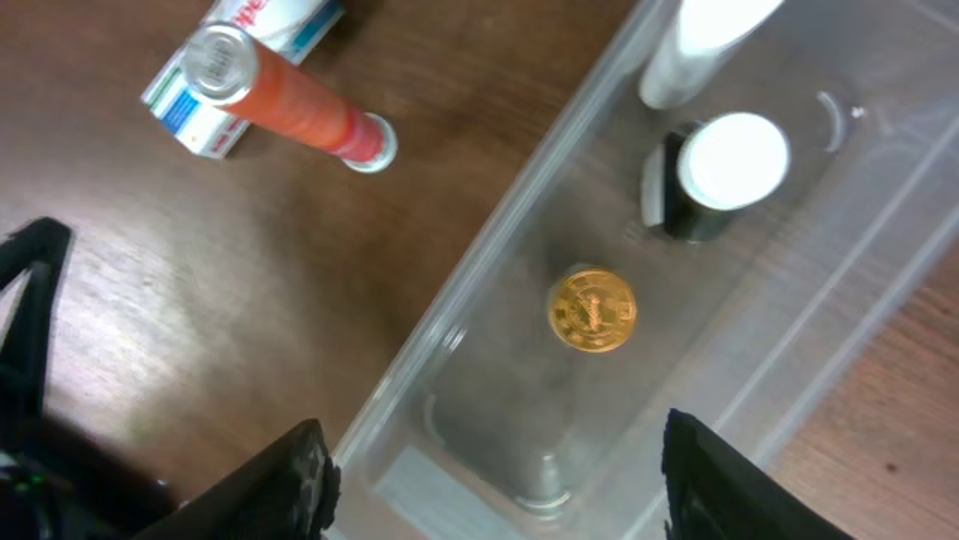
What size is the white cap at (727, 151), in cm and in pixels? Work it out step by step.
Physical size ≈ 3.0 cm
Endpoints: (708, 123), (759, 200)
Apparent size = √((759 - 708)² + (200 - 123)²) = 92 px
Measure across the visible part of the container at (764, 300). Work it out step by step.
Physical size ≈ 20.5 cm
Endpoints: (514, 184), (820, 395)
Apparent size = √((820 - 514)² + (395 - 184)²) = 372 px
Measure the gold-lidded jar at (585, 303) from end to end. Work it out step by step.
Physical size ≈ 4.0 cm
Endpoints: (561, 279), (624, 341)
Apparent size = √((624 - 561)² + (341 - 279)²) = 88 px
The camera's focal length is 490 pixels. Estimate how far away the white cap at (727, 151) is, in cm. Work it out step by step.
Distance = focal length · physical size / apparent size = 490 · 3.0 / 92 = 16.0 cm
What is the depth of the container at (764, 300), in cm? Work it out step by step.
Distance = focal length · physical size / apparent size = 490 · 20.5 / 372 = 27.0 cm
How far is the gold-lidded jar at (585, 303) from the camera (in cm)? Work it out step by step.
Distance = focal length · physical size / apparent size = 490 · 4.0 / 88 = 22.3 cm
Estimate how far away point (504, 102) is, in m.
0.283
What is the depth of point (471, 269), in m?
0.289
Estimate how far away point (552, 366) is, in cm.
28.5
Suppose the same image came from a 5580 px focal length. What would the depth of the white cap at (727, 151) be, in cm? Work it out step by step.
Distance = focal length · physical size / apparent size = 5580 · 3.0 / 92 = 182.0 cm
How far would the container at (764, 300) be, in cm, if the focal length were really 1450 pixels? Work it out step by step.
Distance = focal length · physical size / apparent size = 1450 · 20.5 / 372 = 79.9 cm
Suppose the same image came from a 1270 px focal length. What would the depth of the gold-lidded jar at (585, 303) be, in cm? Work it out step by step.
Distance = focal length · physical size / apparent size = 1270 · 4.0 / 88 = 57.7 cm
